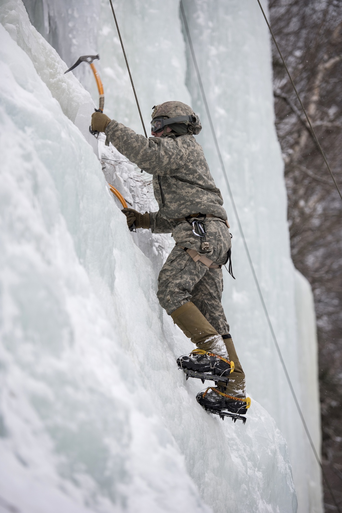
est. length of the camouflage jacket	0.8 meters
est. length of the ice climber	1.6 meters
depth at the ice climber	3.1 meters
